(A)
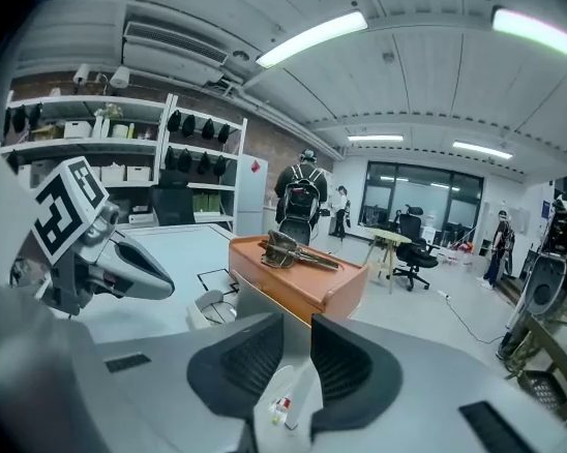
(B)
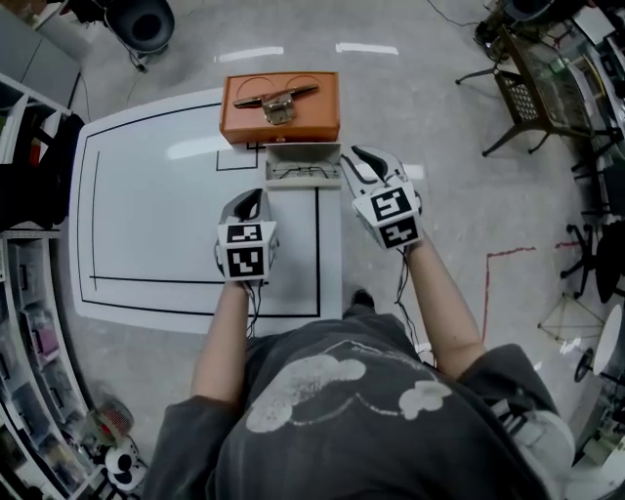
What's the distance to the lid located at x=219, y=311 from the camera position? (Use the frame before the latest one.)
0.21m
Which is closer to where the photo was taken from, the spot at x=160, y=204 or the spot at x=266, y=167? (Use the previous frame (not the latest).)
the spot at x=160, y=204
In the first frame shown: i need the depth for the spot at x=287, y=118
2.76m
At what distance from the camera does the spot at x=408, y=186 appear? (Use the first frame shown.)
3.60m
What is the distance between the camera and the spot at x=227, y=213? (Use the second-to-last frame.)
2.29m
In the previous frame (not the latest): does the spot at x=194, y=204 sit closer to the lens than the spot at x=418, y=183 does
yes
